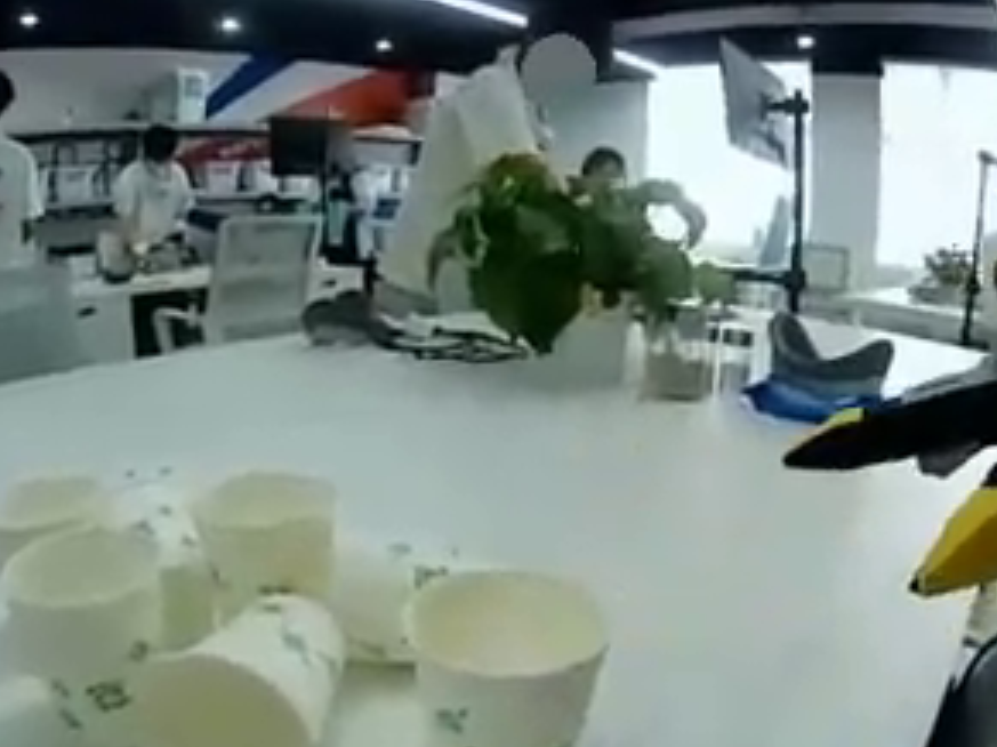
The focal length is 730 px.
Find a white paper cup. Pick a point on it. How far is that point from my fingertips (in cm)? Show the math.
Where the fingertips would meet: at (445, 741), depth: about 12.4 cm
White paper cup: at (508, 642), depth: about 27.0 cm
Ahead = object depth - fingertip depth = 27.0 - 12.4 = 14.6 cm
Right of the fingertips: about 2.1 cm
Down from the fingertips: about 1.8 cm
Distance = sqrt(ahead^2 + right^2 + down^2) = sqrt(14.6^2 + 2.1^2 + 1.8^2) = 14.9 cm
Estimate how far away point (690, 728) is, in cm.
30.9
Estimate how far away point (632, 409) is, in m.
0.860
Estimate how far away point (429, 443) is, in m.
0.714
